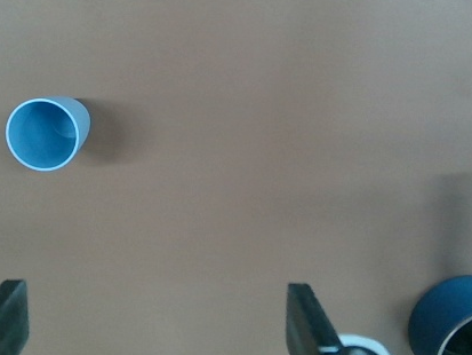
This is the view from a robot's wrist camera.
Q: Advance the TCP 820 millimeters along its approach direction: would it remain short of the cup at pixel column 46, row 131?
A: no
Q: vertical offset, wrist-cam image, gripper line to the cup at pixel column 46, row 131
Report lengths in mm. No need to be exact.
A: 15 millimeters up
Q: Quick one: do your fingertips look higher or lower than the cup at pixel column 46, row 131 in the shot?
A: lower
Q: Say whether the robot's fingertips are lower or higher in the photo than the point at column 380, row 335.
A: higher
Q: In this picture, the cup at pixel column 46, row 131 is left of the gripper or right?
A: left
